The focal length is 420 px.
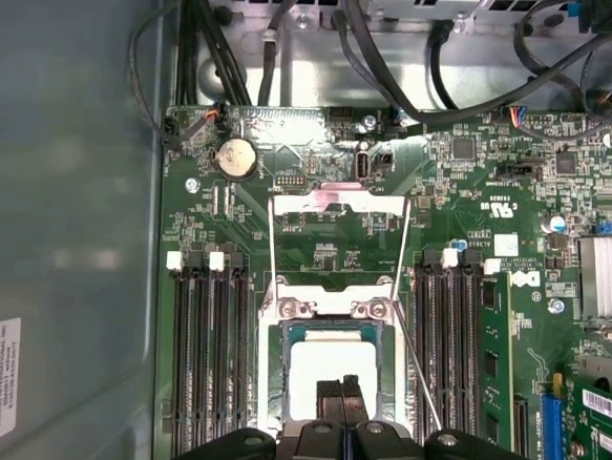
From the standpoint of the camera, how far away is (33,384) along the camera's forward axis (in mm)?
121

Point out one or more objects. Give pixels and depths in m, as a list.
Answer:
- cpu cover (338, 197): 0.176 m

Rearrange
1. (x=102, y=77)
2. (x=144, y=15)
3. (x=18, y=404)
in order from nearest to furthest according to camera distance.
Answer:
1. (x=18, y=404)
2. (x=102, y=77)
3. (x=144, y=15)

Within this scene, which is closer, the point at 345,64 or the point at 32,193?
the point at 32,193

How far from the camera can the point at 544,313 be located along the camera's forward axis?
0.719 ft

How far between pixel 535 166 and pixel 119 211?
0.695 ft

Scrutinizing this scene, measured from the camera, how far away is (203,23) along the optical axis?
237mm

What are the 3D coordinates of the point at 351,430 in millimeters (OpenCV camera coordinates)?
(12, 55, 113)

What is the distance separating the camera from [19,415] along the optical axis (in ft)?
0.379

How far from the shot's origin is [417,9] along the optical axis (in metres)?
0.154

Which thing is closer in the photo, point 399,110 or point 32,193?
point 32,193

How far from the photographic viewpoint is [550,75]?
212 millimetres

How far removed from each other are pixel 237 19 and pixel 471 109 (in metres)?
0.146

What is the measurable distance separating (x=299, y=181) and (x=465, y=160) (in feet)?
0.300

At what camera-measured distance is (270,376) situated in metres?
0.213

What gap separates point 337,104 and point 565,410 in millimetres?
200

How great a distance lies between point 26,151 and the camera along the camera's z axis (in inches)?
4.64

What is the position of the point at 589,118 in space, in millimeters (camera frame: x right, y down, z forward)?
(159, -63, 228)
